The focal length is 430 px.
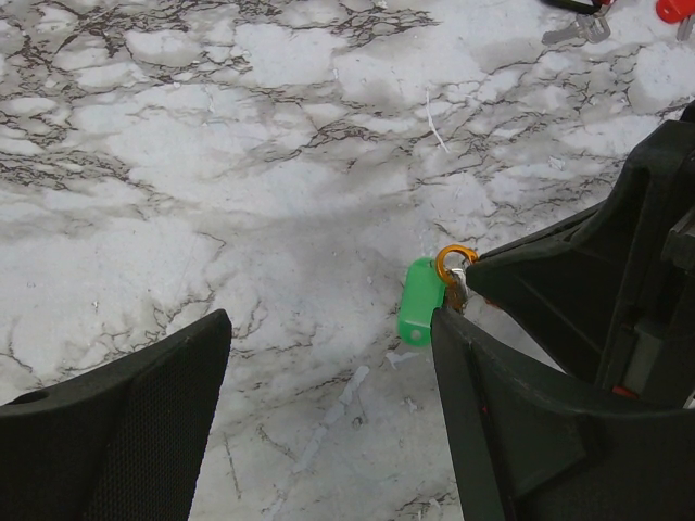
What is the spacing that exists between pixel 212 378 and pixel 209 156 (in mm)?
143

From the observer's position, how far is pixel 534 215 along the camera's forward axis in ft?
0.841

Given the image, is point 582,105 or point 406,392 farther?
point 582,105

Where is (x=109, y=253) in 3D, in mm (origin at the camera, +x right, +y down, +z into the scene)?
(-122, -7, 213)

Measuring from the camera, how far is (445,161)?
0.828 ft

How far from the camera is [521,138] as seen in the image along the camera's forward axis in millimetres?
264

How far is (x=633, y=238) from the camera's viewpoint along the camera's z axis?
12.6cm

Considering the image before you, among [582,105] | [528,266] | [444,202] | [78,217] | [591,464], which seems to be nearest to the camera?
[591,464]

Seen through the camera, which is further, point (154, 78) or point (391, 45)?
point (391, 45)

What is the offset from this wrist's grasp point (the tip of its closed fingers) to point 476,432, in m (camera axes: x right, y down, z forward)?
(0.037, 0.021, -0.049)

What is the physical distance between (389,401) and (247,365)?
76 millimetres

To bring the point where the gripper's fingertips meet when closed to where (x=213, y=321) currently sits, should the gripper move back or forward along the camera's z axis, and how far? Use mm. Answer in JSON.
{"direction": "back", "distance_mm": 20}

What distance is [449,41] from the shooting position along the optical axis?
26.7 cm

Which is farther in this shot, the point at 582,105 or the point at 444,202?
the point at 582,105

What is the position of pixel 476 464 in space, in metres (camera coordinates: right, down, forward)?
(0.030, 0.047, 0.100)

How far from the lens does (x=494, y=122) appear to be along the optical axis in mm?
263

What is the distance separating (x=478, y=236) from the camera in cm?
24.8

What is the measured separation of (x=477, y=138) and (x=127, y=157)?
199mm

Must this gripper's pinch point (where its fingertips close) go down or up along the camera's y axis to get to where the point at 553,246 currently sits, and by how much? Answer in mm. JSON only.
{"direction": "up", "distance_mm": 26}

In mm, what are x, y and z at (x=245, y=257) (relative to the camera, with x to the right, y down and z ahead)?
(-55, -4, 224)

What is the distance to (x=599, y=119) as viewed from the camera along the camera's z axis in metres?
0.276

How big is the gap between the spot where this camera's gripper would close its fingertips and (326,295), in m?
0.078

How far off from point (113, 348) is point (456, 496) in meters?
0.189

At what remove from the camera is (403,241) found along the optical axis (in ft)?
0.786

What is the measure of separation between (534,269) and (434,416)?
0.324 feet

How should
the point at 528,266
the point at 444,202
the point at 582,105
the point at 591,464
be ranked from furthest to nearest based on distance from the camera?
the point at 582,105, the point at 444,202, the point at 528,266, the point at 591,464

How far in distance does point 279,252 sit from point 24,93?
0.510 feet
